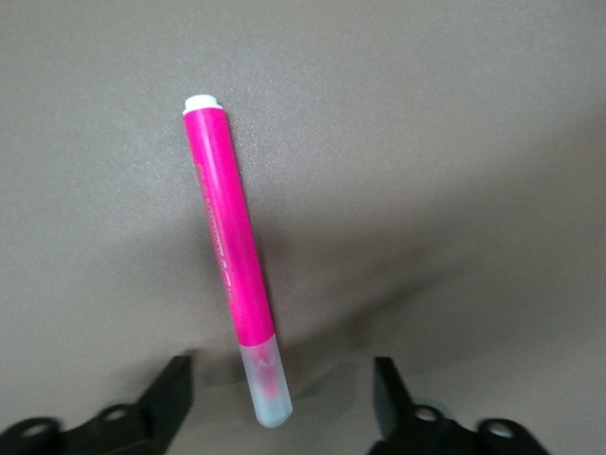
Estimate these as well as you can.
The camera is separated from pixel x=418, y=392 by 161 millimetres.
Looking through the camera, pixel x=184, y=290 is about 147 millimetres away.
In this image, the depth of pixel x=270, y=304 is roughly 151 millimetres.
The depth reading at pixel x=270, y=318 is 146 millimetres.
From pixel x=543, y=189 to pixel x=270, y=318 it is 127 millimetres.
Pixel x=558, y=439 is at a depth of 170 millimetres.
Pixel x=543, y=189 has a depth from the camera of 155 millimetres.
